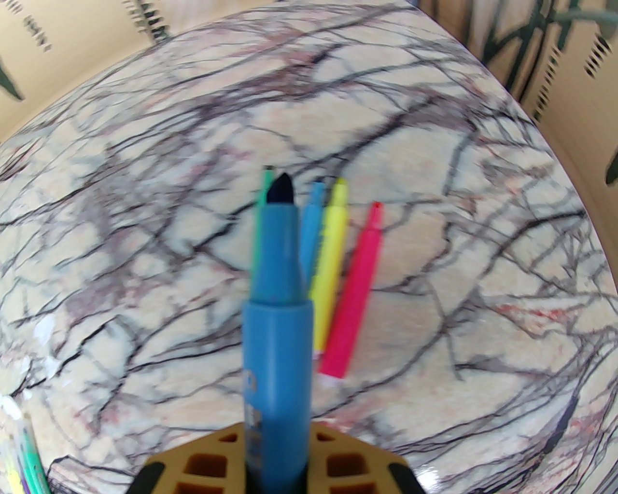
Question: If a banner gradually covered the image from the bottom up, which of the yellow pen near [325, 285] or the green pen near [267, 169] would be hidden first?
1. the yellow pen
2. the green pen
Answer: 1.

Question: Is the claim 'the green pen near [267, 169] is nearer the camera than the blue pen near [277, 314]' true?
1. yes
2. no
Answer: 2.

